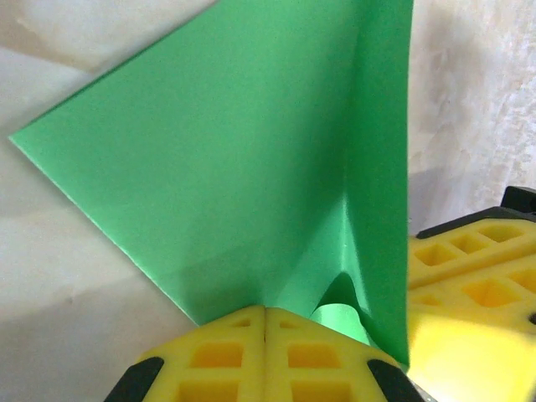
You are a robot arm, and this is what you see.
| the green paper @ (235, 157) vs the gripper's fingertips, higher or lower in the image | Higher. |
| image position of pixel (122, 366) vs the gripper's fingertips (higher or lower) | Lower. |
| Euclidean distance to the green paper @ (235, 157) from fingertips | 1.9 inches. |
